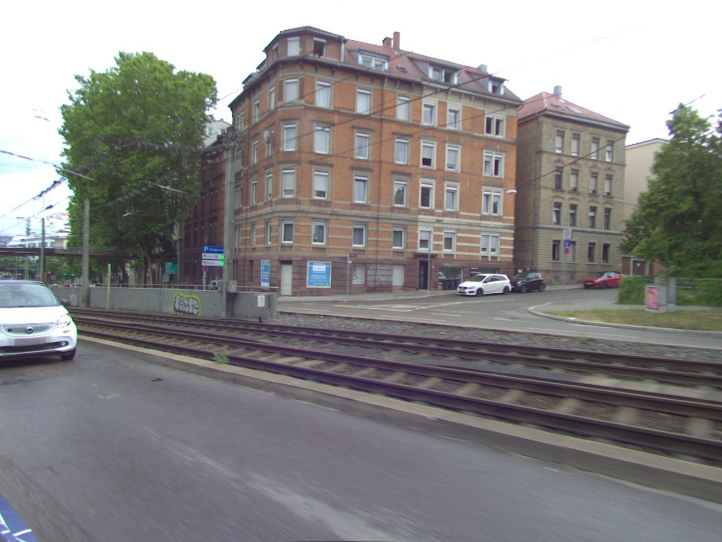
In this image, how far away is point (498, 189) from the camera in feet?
132

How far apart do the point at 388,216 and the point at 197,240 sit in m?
27.7

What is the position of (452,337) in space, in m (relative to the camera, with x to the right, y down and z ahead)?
(2.47, 1.76, 12.34)

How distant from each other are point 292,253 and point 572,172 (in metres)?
28.6

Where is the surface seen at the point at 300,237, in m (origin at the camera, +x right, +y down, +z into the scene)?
(-4.46, -2.41, 32.88)

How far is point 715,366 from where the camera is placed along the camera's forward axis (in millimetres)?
7845

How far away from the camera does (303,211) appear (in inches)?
1293

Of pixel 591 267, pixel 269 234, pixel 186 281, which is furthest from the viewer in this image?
pixel 186 281

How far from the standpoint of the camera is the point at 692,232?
24394 mm

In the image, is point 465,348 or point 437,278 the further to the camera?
point 437,278

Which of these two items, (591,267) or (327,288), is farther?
(591,267)

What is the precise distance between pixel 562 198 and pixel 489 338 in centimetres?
3581

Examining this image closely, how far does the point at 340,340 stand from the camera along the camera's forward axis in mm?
10988

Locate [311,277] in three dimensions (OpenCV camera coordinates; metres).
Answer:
(-3.68, 0.44, 33.20)

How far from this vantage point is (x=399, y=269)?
119ft

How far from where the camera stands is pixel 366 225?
35.1 m

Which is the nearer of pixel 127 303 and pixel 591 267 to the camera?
pixel 127 303

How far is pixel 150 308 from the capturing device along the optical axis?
24.7m

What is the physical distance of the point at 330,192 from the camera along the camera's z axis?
3378 centimetres

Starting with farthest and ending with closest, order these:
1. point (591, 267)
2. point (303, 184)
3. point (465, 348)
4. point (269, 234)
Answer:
1. point (591, 267)
2. point (269, 234)
3. point (303, 184)
4. point (465, 348)

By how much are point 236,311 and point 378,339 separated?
363 inches

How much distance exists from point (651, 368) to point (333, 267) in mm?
26594

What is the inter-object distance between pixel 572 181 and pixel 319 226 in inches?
1015
